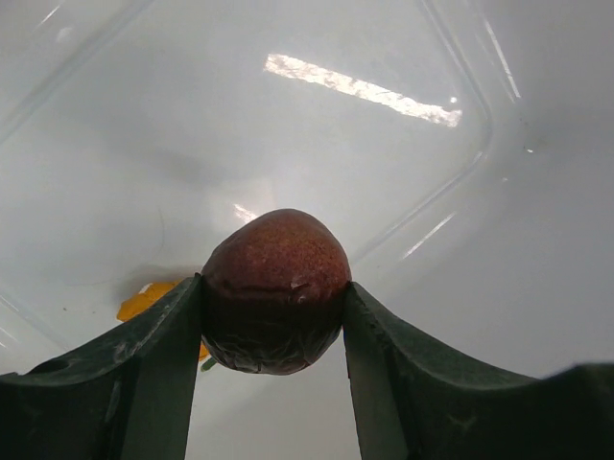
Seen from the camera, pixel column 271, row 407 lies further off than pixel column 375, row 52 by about 0.078 meters.
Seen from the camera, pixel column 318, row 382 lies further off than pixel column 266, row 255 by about 0.189 meters.
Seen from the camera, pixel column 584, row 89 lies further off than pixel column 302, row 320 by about 0.148 meters.
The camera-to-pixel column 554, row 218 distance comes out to 0.304 meters.
